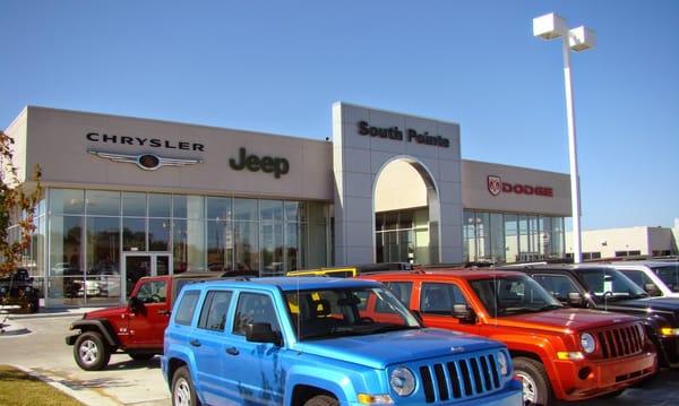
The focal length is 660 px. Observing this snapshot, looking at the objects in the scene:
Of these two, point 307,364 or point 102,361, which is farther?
point 102,361

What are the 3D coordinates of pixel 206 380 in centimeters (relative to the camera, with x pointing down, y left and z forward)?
(192, 144, 709)

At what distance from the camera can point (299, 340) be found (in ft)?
19.7

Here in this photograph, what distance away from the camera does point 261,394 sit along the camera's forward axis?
20.4 feet

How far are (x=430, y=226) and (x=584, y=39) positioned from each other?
1488 cm

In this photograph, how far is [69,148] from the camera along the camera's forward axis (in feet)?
80.3

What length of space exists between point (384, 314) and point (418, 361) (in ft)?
4.96

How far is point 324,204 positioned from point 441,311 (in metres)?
23.5

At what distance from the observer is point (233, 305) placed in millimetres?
6977

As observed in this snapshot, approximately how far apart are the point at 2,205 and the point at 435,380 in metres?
7.91

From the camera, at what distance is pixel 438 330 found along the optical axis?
21.5 ft

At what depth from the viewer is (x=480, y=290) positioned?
862 cm

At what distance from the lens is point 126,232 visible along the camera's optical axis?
88.1ft

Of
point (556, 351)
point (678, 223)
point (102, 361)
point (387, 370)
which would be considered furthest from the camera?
point (678, 223)

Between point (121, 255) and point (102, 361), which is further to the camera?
point (121, 255)

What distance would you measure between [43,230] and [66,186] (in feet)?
7.37

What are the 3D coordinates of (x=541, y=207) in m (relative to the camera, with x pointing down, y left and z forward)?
(0.29, -12.84, 41.69)

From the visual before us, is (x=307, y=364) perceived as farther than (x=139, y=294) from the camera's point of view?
No

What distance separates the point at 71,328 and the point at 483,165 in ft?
93.3

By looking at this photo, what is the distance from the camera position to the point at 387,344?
5.71m

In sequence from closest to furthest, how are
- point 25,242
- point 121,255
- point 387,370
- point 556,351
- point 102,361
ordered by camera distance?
point 387,370
point 556,351
point 25,242
point 102,361
point 121,255

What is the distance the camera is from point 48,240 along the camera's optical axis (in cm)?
2520

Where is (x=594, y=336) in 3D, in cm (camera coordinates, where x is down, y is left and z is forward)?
(153, -291, 749)
